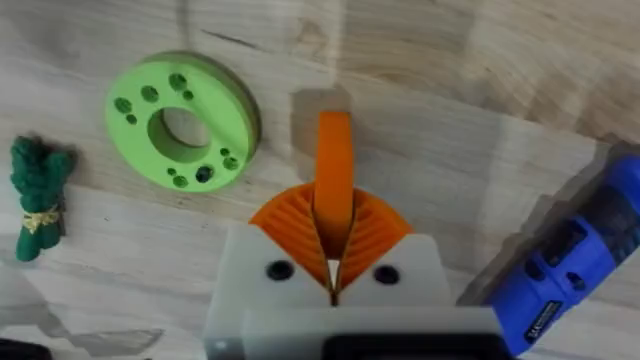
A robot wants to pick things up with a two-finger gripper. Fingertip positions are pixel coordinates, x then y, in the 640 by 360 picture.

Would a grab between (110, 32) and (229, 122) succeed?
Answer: No

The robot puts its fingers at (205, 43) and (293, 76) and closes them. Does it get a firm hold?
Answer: No

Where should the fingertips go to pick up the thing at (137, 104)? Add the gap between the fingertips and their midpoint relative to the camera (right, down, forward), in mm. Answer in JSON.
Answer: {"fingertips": [[109, 63], [185, 118]], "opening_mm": 51, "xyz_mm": [-107, -50, 222]}

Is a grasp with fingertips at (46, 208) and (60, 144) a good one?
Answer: No

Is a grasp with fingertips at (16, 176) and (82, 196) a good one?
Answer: Yes

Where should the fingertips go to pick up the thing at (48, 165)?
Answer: [[13, 202], [80, 215]]

